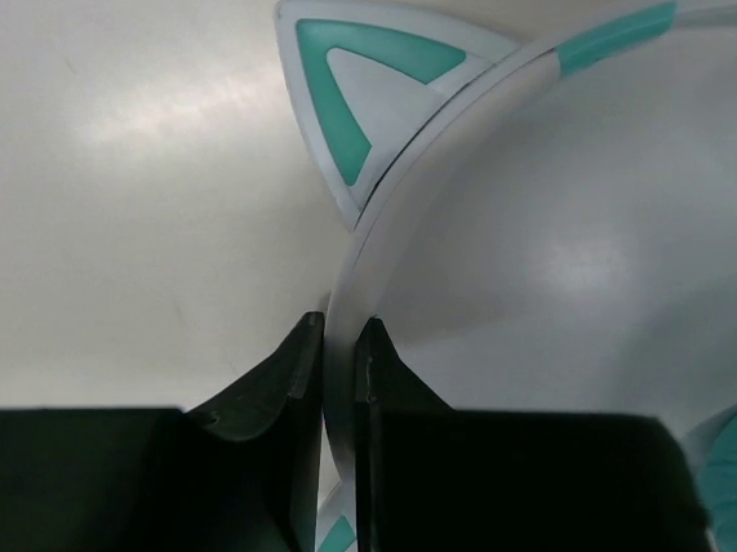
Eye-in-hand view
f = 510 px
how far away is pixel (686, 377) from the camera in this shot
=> It's about 16.4 centimetres away.
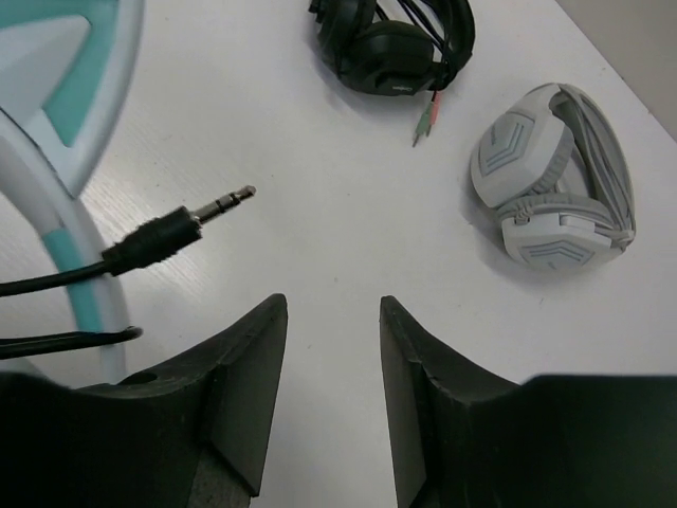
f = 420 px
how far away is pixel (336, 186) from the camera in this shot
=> It's about 38.6 centimetres away.
